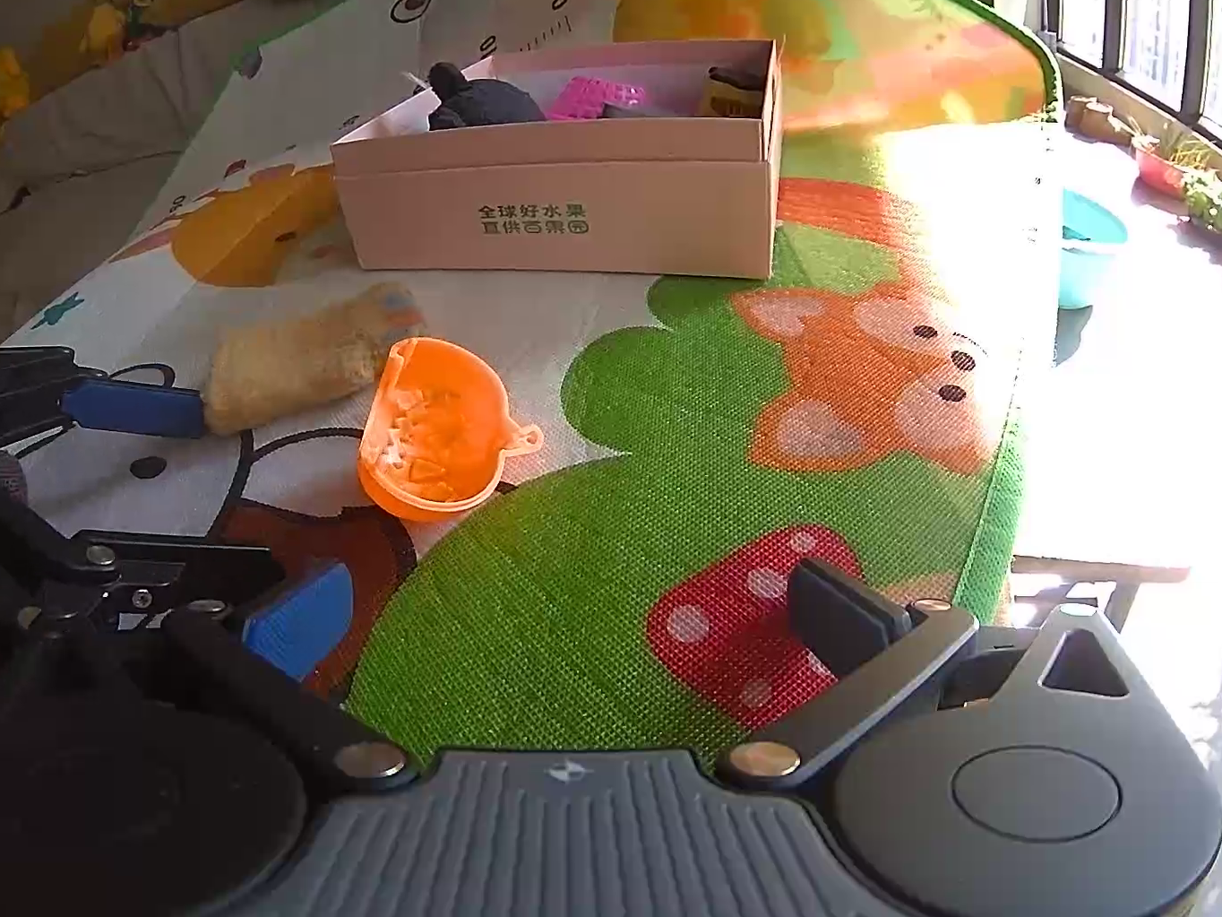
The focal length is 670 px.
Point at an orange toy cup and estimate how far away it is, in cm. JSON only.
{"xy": [441, 433], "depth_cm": 18.4}
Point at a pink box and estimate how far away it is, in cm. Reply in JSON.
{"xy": [659, 194], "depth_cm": 25.1}
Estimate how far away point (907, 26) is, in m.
0.37
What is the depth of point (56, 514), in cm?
21.3
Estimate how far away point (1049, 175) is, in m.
0.27
